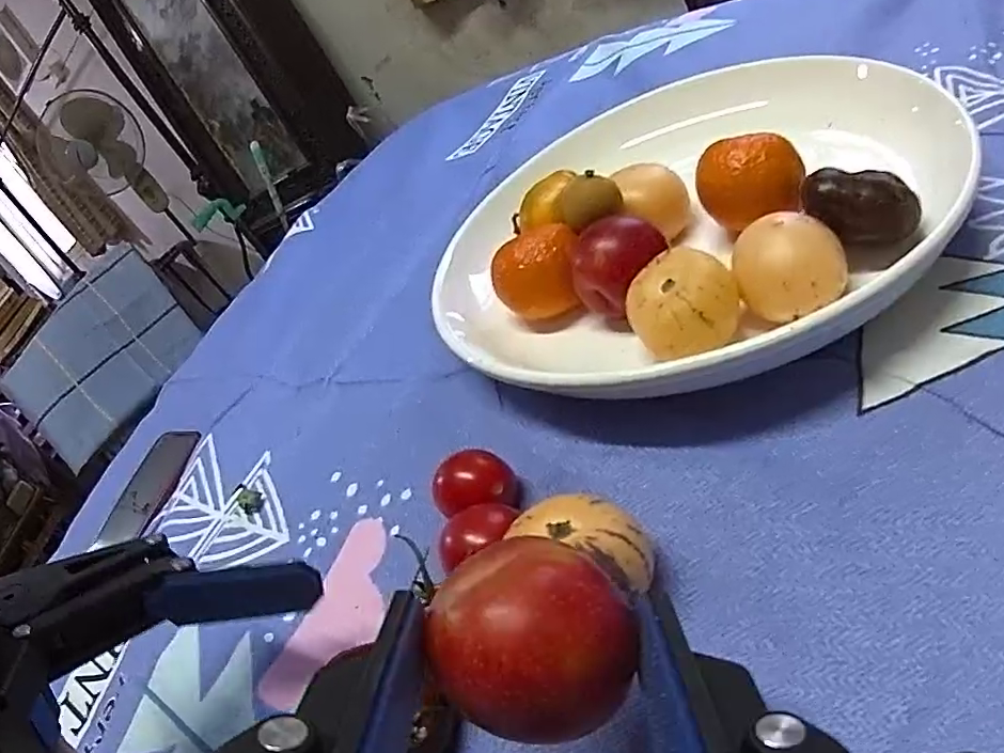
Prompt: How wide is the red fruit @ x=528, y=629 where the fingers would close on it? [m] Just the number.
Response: 0.038

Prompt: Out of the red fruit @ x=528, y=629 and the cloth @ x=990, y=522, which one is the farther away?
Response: cloth

